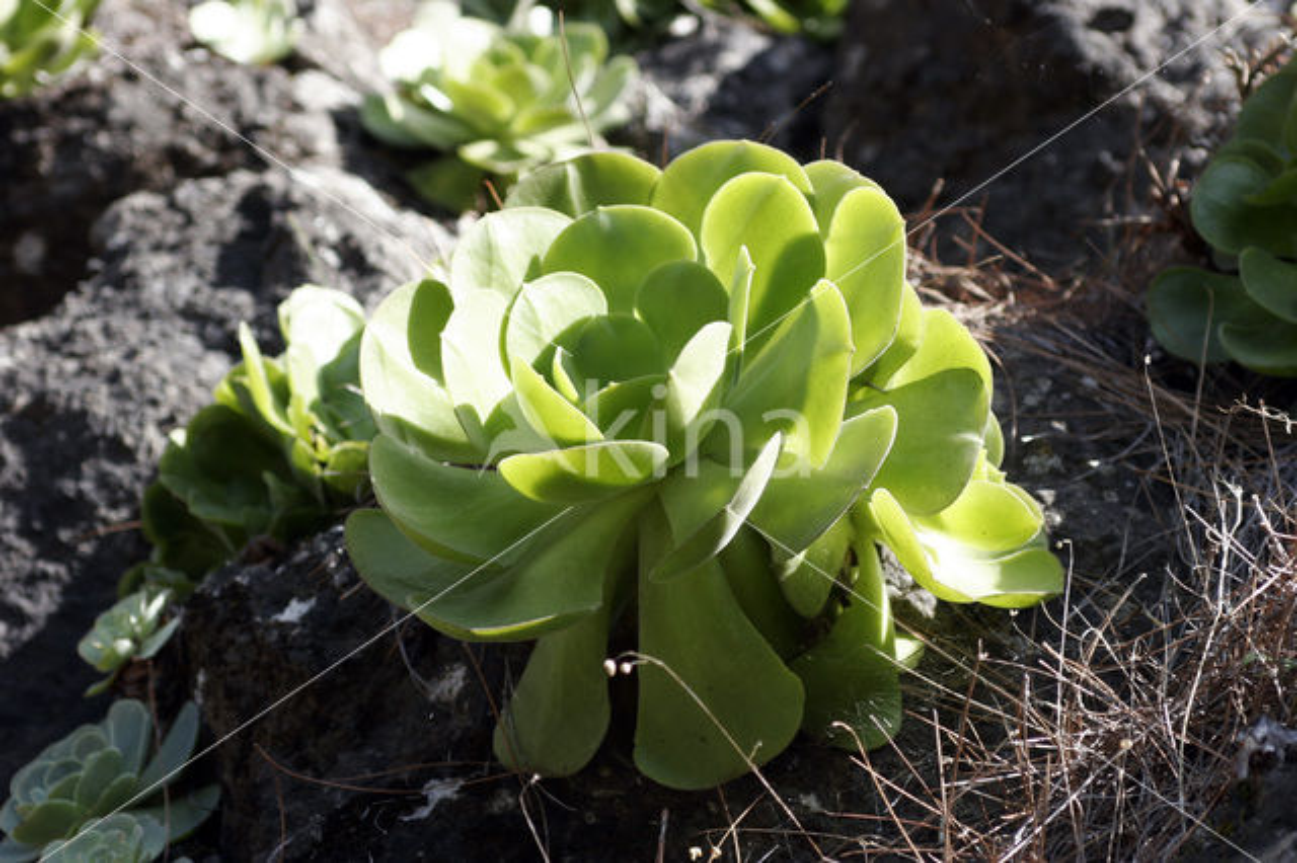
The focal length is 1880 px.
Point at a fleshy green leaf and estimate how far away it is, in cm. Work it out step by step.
Position in the image: (497, 592)
Endpoints: (367, 582), (619, 564)
Span in the image = sqrt((619 - 367)^2 + (582 - 564)^2) = 253 px
Actual span: about 8.5 cm
Depth = focal length * actual span / span in the image = 1880 * 8.5 / 253 = 63.2 cm
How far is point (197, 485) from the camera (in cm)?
82.0
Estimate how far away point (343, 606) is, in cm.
73.4
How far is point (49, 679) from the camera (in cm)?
85.4
